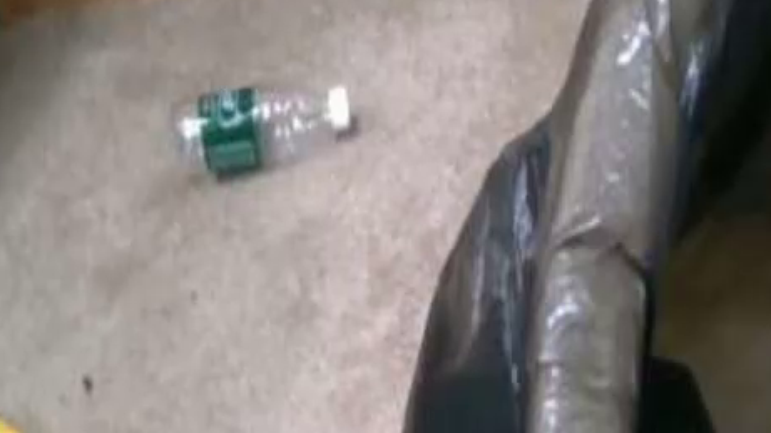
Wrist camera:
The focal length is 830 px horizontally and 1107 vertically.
What's the end-to-end length of the small bottle?
A. 6.5 inches
B. 4.4 inches
A. 6.5 inches
How far is the small bottle from where the picture was taken?
A. 21.4 inches
B. 31.9 inches
C. 70.7 inches
D. 47.5 inches
B. 31.9 inches
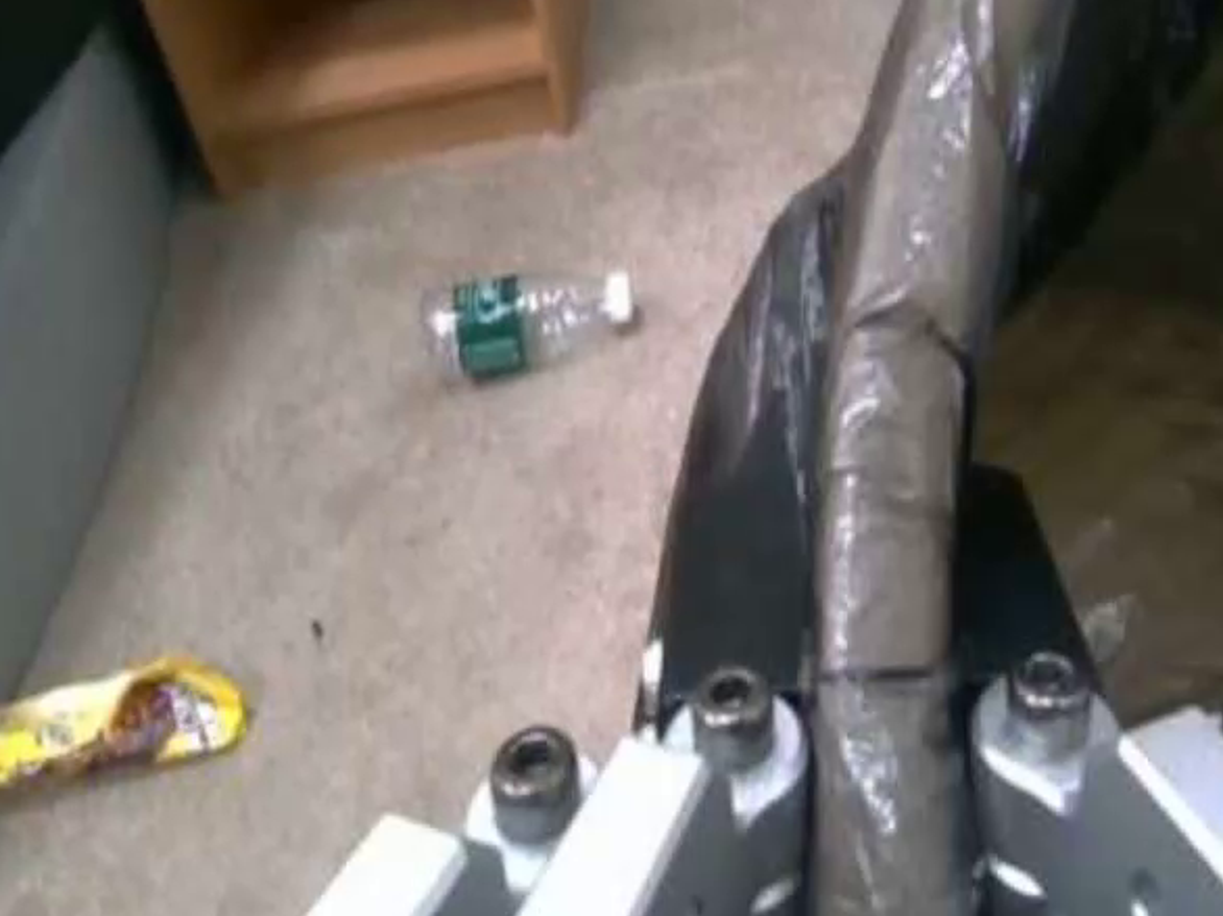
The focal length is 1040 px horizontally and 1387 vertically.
How far is the small bottle from where the picture was taken?
A. 17.2 inches
B. 33.5 inches
B. 33.5 inches
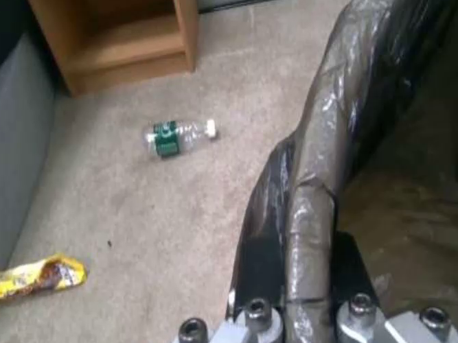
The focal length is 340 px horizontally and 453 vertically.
How far is the yellow snack wrapper from where the picture was taken?
A. 14.9 inches
B. 26.1 inches
B. 26.1 inches
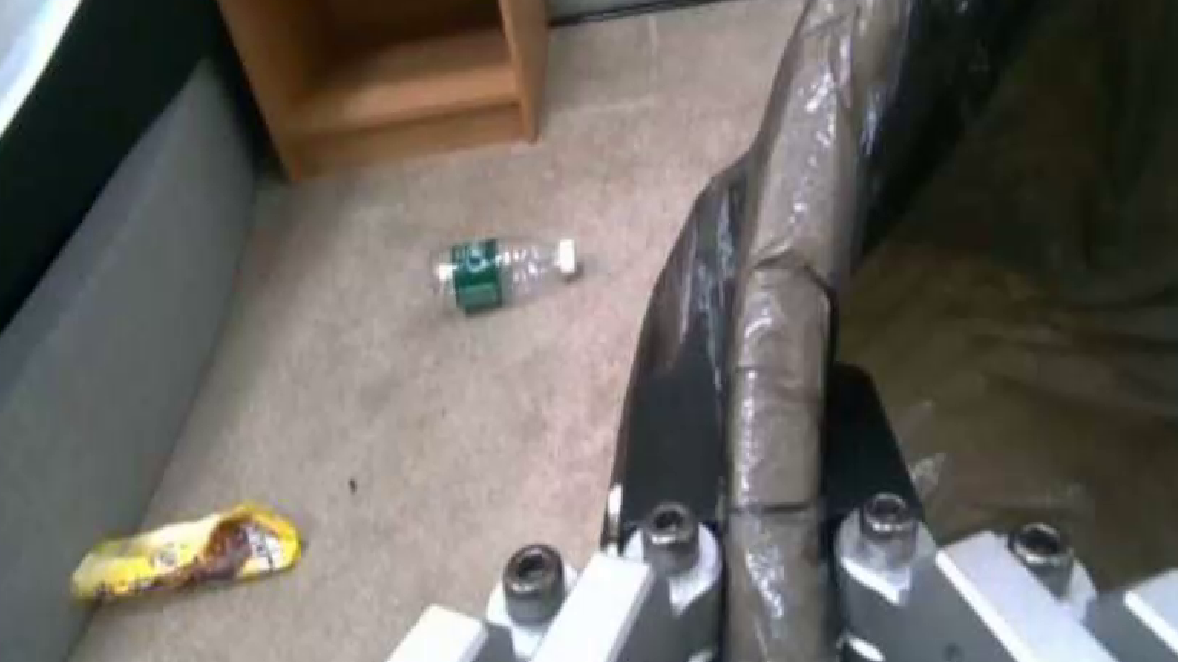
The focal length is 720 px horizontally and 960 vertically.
How far is the yellow snack wrapper from where the picture was taken?
A. 38.4 inches
B. 26.6 inches
B. 26.6 inches
